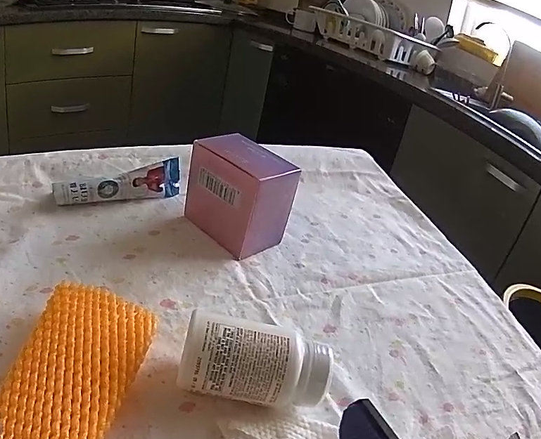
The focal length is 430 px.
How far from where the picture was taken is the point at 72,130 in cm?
146.2

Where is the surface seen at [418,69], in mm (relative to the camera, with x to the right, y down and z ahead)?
(549, -540, 1429)

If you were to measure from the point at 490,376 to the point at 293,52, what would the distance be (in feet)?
4.168

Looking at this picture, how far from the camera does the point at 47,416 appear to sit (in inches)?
6.60

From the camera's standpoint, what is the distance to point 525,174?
0.839 meters

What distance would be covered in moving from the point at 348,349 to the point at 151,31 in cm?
146.4

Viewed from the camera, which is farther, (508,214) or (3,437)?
(508,214)

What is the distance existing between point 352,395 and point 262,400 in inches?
2.98

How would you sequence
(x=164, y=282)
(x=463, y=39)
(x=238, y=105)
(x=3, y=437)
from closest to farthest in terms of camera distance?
1. (x=3, y=437)
2. (x=164, y=282)
3. (x=463, y=39)
4. (x=238, y=105)

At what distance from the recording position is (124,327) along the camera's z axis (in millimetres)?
235

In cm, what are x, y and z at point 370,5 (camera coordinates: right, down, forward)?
(42.8, -83.5, 152.0)

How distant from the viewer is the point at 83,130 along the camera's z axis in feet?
4.873

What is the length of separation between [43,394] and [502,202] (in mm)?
979

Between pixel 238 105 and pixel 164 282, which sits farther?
pixel 238 105

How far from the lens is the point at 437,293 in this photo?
1.316ft

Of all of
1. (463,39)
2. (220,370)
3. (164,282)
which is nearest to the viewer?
(220,370)

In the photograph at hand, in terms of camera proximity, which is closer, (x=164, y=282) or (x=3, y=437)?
(x=3, y=437)

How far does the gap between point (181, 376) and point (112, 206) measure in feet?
0.711

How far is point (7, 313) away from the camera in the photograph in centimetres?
24.3

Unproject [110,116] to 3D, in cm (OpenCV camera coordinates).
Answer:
(-58.0, -40.5, 152.2)

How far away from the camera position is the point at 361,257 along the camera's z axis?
417 mm

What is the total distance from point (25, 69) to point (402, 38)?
126.4cm

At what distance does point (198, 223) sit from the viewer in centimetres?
38.6
